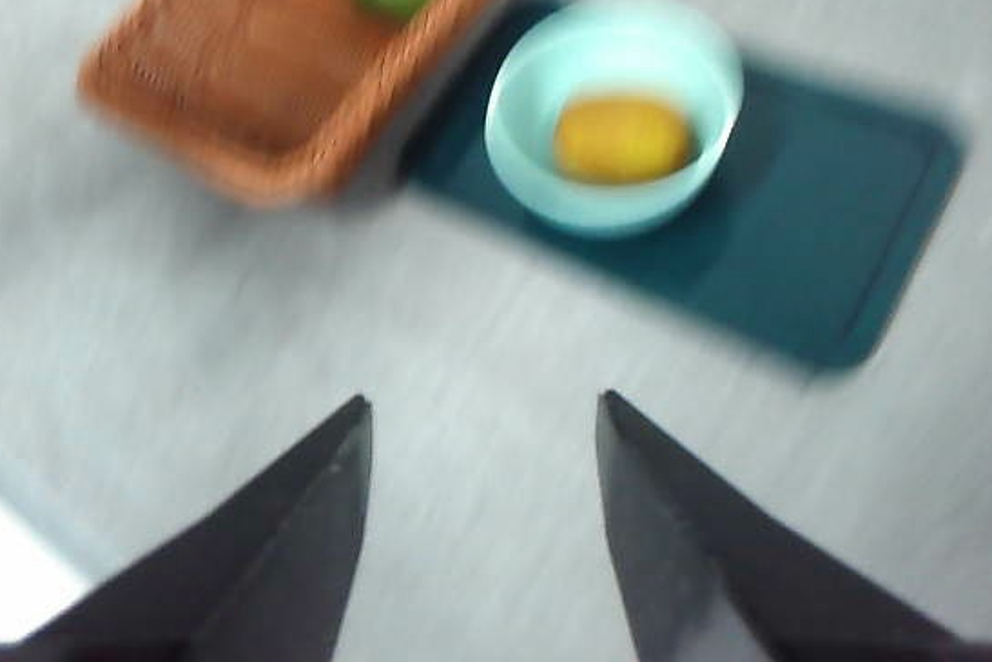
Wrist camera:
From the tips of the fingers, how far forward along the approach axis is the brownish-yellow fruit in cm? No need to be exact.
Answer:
29 centimeters
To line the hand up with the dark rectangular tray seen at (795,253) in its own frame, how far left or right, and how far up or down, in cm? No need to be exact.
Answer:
15 centimeters to the right; 9 centimeters down
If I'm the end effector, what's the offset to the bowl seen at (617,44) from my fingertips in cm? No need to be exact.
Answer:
7 centimeters to the right; 0 centimeters up; 33 centimeters forward
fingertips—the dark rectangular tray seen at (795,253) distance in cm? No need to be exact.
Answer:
32 centimeters
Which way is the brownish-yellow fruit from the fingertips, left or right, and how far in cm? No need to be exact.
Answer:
7 centimeters to the right
